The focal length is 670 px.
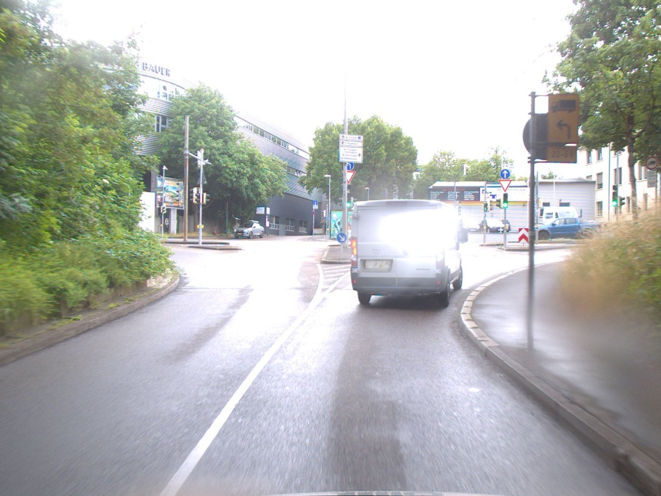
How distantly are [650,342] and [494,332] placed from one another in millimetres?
2685

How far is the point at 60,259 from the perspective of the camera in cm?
1270

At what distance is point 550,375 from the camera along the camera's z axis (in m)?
6.89

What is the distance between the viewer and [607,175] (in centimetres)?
7722

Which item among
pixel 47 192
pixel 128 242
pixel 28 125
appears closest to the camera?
pixel 28 125

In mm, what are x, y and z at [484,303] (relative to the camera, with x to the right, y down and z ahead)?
(3144, 1078, 13524)

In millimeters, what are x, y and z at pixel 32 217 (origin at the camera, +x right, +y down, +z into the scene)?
(-5291, -521, 12080)

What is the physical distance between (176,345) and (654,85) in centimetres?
1313

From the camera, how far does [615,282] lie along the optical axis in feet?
32.2

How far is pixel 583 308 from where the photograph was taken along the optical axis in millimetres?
11310

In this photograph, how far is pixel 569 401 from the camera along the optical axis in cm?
596

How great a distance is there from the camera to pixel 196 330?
10.7 meters

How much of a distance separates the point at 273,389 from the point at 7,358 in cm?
351

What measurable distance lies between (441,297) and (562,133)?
552cm

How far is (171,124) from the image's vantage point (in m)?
68.4

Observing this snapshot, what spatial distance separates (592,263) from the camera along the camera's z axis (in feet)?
37.4

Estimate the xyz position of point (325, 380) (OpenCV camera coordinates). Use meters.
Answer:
(-0.05, 1.39, 7.41)

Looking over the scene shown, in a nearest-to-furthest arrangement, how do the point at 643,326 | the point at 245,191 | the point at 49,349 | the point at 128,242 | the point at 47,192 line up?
the point at 643,326 → the point at 49,349 → the point at 47,192 → the point at 128,242 → the point at 245,191

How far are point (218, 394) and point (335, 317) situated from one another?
6.14m

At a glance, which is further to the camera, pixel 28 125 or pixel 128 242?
pixel 128 242

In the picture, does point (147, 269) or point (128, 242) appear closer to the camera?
point (147, 269)

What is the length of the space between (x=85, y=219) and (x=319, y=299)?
19.3 feet

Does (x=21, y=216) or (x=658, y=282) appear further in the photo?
(x=21, y=216)
